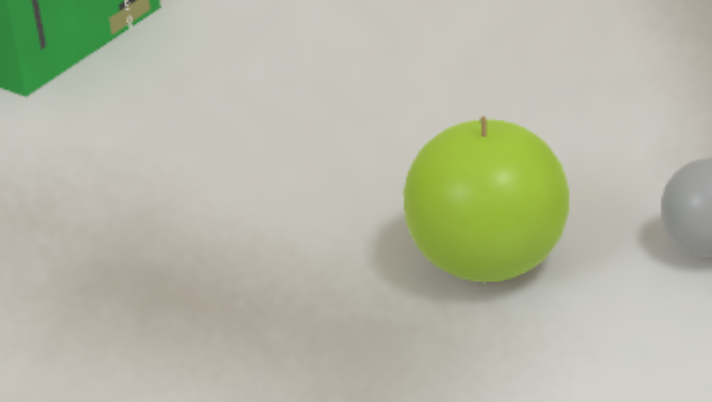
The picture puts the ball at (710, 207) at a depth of 91 centimeters.
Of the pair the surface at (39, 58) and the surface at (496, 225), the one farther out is the surface at (39, 58).
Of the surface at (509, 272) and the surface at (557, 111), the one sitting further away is the surface at (557, 111).
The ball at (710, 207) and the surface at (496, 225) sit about 11 centimeters from each other.
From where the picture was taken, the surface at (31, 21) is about 110 centimeters away.
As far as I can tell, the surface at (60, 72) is 113 centimeters from the camera.
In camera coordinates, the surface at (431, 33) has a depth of 114 centimeters.
